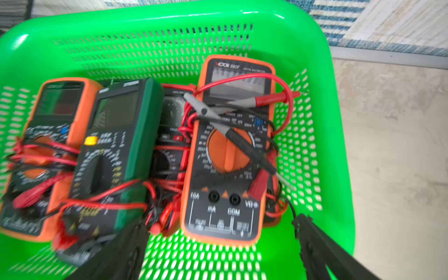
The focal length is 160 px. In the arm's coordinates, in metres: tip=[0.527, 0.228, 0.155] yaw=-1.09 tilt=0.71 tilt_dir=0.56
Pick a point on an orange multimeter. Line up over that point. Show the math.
Orange multimeter: pixel (227, 150)
Spot straight below the gripper: (225, 213)
Gap right in the image ≈ 0.004 m
Gap up in the image ≈ 0.052 m
Image right, in the arm's axes = (cos(yaw), sin(yaw)) = (cos(-1.09), sin(-1.09)) = (0.462, -0.887)
Image up, in the arm's axes = (-sin(yaw), cos(yaw)) = (0.887, 0.462)
Move = gap right · image right + gap up · image up = 0.004 · (0.462, -0.887) + 0.052 · (0.887, 0.462) = (0.048, 0.020) m
New position = tip + move = (0.527, 0.228) + (0.048, 0.020) = (0.575, 0.248) m
Distance to move = √(0.048² + 0.020²) = 0.052 m
Lined up already (within 0.02 m)? 0.052 ≥ 0.02, so no
